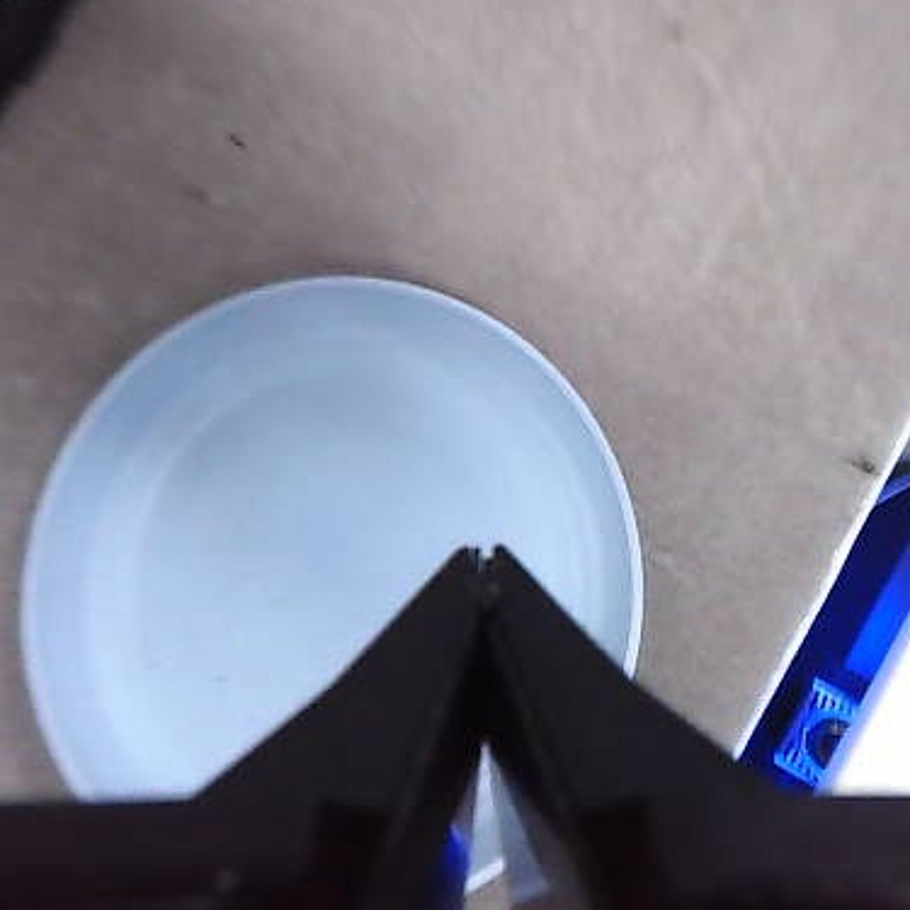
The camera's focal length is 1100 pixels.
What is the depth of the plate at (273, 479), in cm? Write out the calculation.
True span ~ 19.7 cm
Opposite edges: (23, 597), (603, 435)
Apparent span = sqrt((603 - 23)**2 + (597 - 435)**2) = 602 px
Depth = focal length * true span / apparent span = 1100 * 19.7 / 602 = 36.0 cm
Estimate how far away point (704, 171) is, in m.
0.382
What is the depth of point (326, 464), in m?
0.374
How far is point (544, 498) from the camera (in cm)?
36.1
